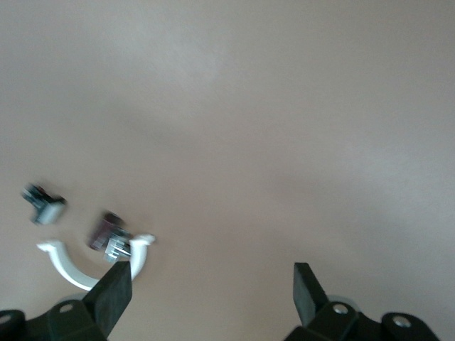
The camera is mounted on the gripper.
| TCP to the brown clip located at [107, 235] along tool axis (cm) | 28.1 |
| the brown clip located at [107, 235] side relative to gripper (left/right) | left |
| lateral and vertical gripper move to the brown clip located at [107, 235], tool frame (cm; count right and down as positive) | -19.1, 6.5 |
